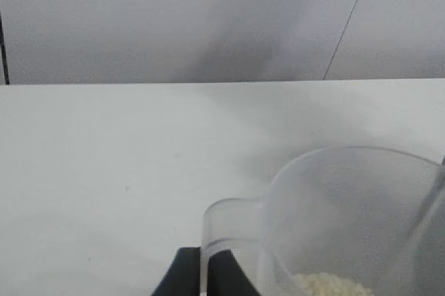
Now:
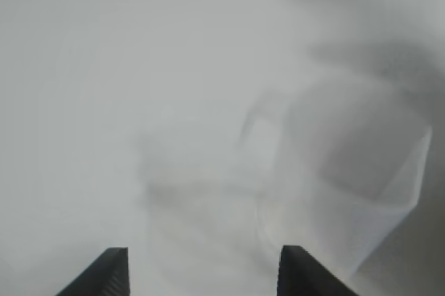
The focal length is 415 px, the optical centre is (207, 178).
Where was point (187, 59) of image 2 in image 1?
[89, 166]
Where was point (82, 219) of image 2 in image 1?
out of view
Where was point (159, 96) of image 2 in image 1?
[52, 220]
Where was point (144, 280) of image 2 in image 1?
out of view
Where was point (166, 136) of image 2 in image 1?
[58, 281]
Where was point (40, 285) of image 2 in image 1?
out of view
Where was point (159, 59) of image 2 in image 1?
[54, 167]
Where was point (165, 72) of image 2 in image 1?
[61, 186]
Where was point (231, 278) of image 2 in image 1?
out of view
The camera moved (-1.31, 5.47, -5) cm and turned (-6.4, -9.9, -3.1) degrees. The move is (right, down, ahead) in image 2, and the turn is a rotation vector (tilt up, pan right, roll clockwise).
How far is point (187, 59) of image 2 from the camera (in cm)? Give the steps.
Match in image 1: (89, 166)
Lens distortion: small
With the camera's turn undone = (89, 166) rotated by (6.4, 9.9, 3.1) degrees = (165, 116)
Shift in y = 116 - 59 = 57 px
Pixels from centre = 116 - 178 = -62 px
Depth = (focal length * move down - pixels from centre * move ahead) / shift = (415 * 5.47 - (-62) * (-5)) / 57 = (2270.05 - 310) / 57 = 1960.05 / 57 = 34.4 cm
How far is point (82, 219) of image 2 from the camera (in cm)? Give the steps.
Match in image 1: out of view, so can't triangulate
Depth ~ 23.5 cm
